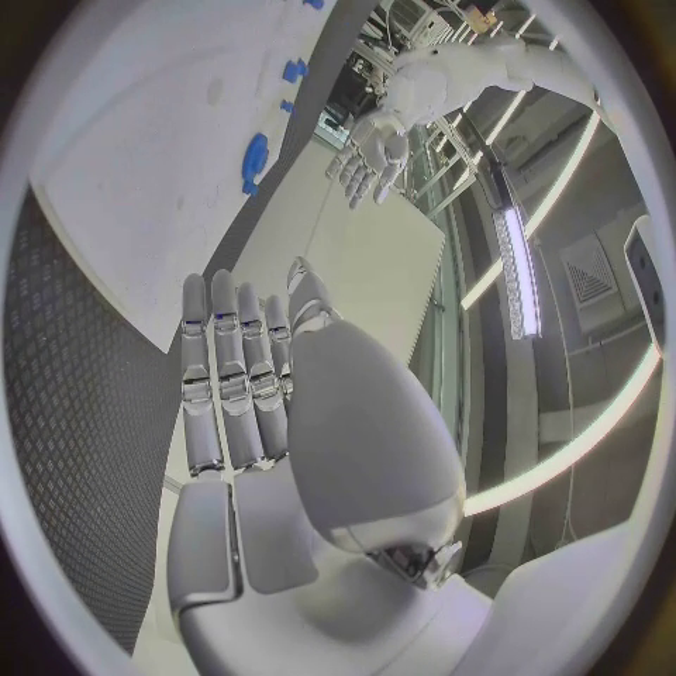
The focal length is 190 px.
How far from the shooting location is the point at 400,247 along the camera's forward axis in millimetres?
1226

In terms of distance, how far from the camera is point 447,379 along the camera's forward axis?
242.3cm

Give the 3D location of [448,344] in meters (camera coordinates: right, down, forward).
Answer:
(1.725, 0.087, 2.529)

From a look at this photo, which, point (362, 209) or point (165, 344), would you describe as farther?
point (362, 209)

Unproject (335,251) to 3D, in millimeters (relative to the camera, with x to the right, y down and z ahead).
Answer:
(22, -428, 1146)

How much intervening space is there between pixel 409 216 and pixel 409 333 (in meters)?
0.694

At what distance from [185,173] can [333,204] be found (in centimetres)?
111.7

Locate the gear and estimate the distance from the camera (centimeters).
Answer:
(254, 159), 21.2 centimeters

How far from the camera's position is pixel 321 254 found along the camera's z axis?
1.133 meters

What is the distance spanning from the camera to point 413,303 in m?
1.347

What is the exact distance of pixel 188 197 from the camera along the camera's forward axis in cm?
13.2

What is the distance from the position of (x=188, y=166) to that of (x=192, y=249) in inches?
3.83

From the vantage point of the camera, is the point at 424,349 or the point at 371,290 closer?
the point at 371,290

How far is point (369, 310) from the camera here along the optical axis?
4.207ft

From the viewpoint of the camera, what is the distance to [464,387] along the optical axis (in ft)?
6.864

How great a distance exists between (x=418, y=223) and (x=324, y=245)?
71.5cm

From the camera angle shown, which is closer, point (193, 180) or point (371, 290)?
point (193, 180)

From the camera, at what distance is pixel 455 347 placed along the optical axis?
7.836ft
